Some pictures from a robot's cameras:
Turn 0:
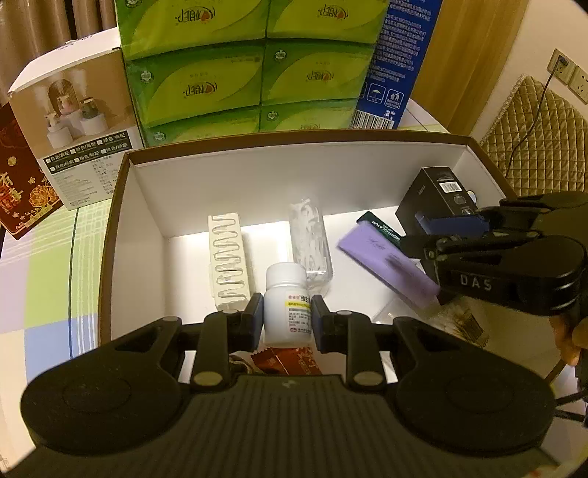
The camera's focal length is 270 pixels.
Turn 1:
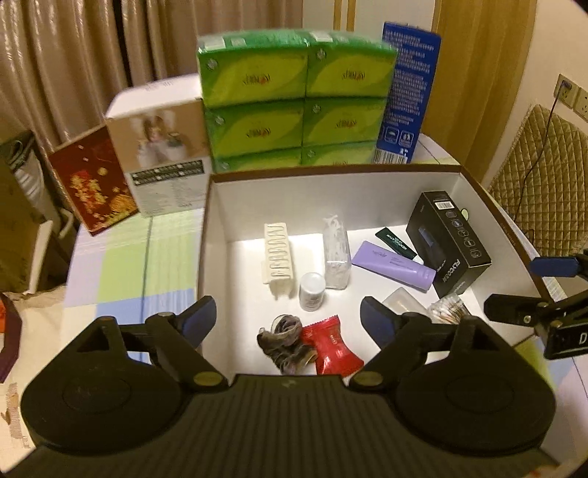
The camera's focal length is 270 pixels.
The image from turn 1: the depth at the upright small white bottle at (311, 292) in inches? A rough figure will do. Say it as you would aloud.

eleven inches

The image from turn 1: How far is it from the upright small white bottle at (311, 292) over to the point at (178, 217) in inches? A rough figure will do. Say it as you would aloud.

ten inches

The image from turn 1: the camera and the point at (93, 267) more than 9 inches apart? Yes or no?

yes

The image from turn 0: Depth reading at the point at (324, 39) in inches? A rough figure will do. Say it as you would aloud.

nine inches

